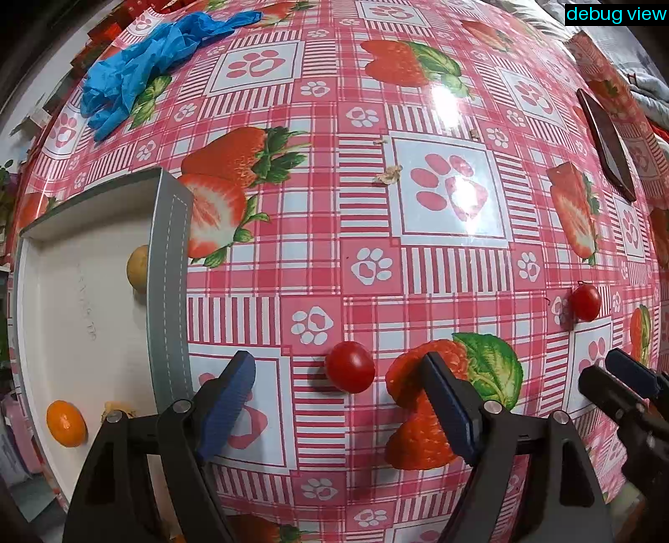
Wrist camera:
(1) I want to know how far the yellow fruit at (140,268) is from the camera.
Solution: 9.7 centimeters
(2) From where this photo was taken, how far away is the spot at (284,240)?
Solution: 12.5 centimeters
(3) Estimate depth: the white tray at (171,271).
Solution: 10.7 centimeters
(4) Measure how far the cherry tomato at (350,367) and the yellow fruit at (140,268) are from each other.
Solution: 10.8 centimeters
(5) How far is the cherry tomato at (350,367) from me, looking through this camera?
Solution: 10.4 centimeters
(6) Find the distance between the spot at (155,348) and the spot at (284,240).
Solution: 8.1 centimeters
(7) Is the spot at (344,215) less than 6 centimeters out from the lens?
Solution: No
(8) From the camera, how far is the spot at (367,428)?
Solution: 11.6 centimeters
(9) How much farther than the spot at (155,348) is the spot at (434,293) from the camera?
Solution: 3.6 centimeters
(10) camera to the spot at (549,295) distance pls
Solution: 12.3 centimeters
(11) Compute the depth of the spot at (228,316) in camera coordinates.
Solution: 12.2 centimeters
